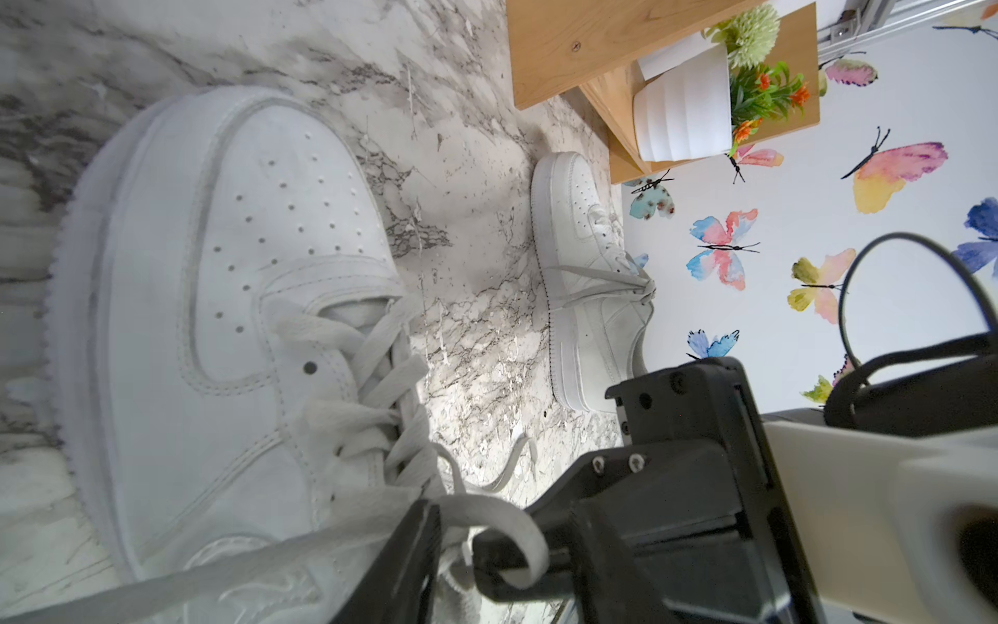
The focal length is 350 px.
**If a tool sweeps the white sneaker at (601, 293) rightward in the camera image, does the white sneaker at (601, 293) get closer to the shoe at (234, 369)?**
No.

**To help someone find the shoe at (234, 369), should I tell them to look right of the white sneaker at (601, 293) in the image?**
No.

